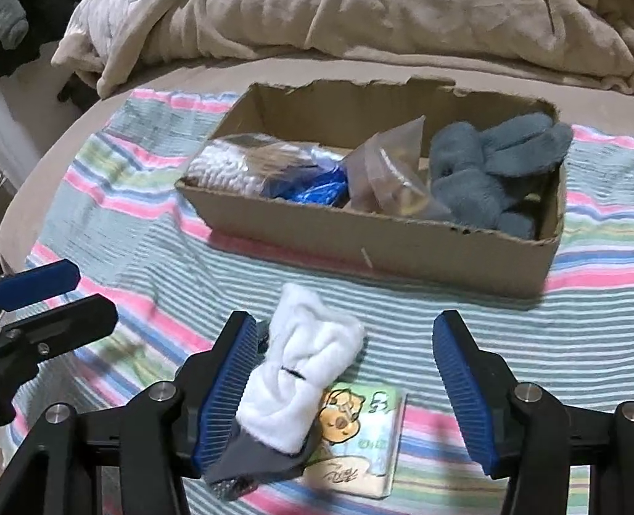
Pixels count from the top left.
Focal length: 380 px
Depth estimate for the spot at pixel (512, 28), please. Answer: about 340 millimeters
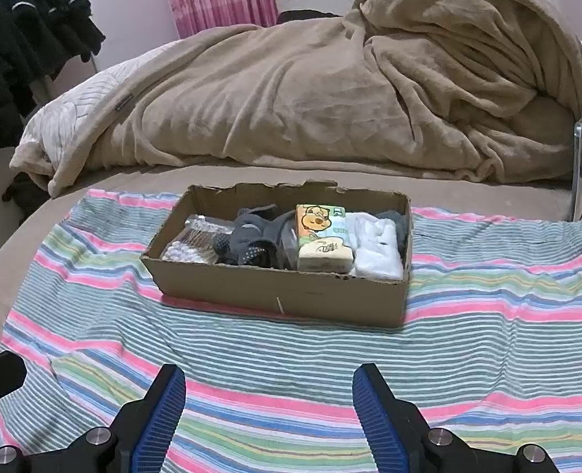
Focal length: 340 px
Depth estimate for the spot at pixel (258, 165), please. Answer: about 613 millimeters
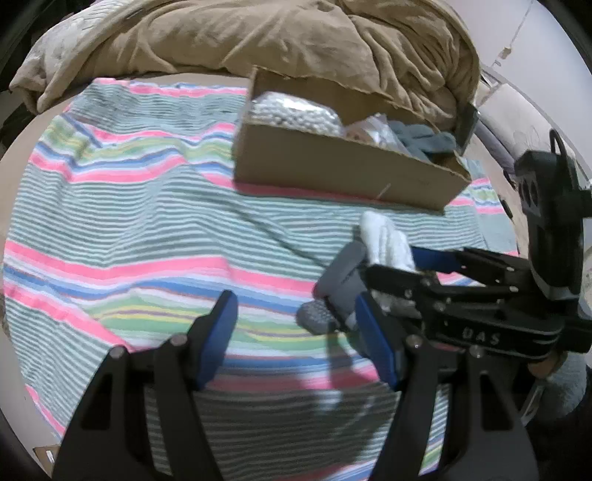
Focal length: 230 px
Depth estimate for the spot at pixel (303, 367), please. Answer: about 113 millimeters
